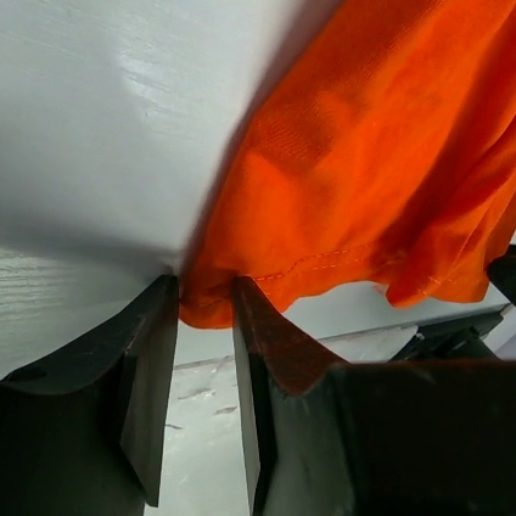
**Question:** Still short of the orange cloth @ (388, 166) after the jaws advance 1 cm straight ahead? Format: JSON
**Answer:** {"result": true}

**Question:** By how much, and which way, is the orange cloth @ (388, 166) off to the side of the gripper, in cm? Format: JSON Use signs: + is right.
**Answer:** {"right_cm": 5.9}

